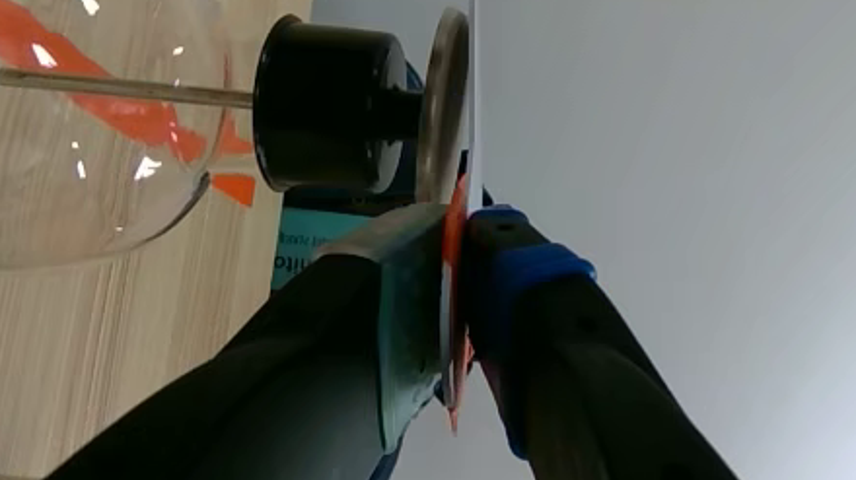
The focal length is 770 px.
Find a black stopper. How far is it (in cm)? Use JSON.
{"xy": [335, 111], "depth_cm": 16.0}
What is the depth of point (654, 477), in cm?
6.6
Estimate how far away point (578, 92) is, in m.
0.998
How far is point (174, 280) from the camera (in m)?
0.404
